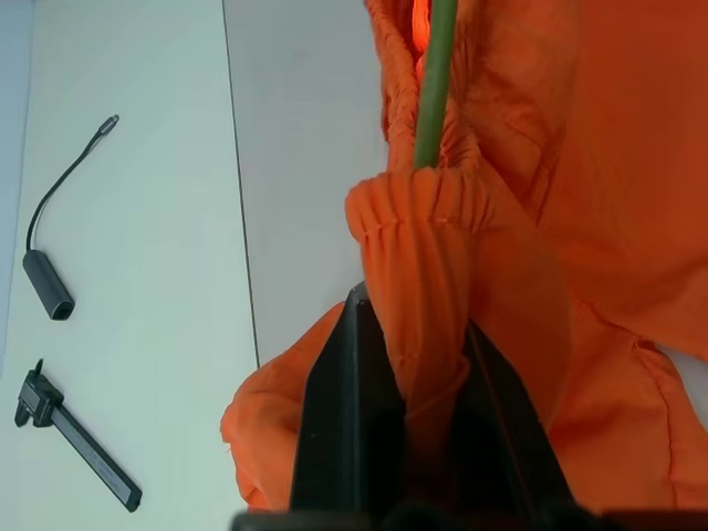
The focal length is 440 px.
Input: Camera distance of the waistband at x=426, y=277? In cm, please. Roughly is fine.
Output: 6
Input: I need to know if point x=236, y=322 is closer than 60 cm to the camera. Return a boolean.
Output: true
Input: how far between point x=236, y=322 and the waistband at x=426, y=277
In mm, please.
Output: 275
